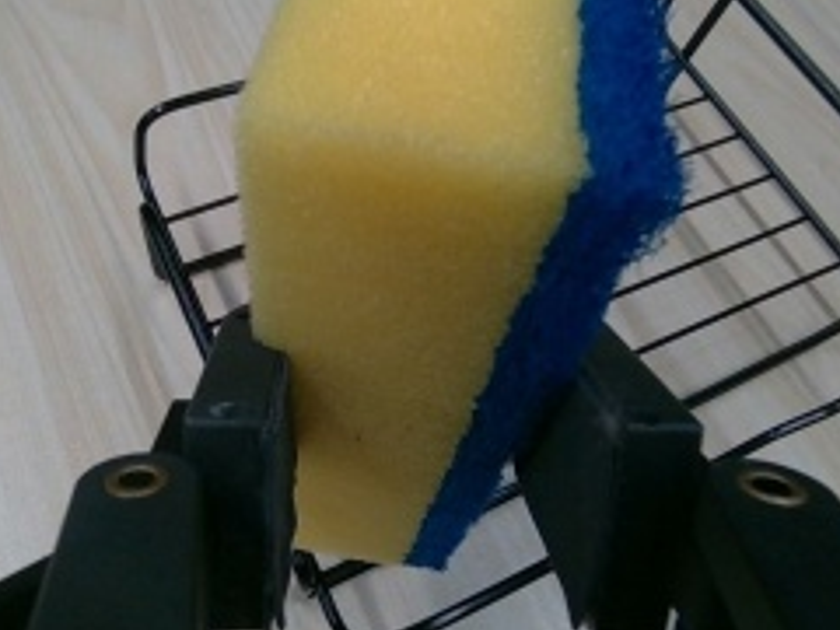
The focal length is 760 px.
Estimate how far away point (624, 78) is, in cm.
6.1
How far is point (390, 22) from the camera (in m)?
0.064
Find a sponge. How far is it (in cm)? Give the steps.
Location: (463, 176)
Opposite edges: (246, 224), (659, 224)
Size in the image = 659 - 246 = 413 px
Real size ≈ 3.4 cm
Depth = focal length · real size / size in the image = 760 · 3.4 / 413 = 6.3 cm
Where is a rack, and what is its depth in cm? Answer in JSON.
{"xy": [743, 180], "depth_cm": 29.8}
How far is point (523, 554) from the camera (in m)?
0.219
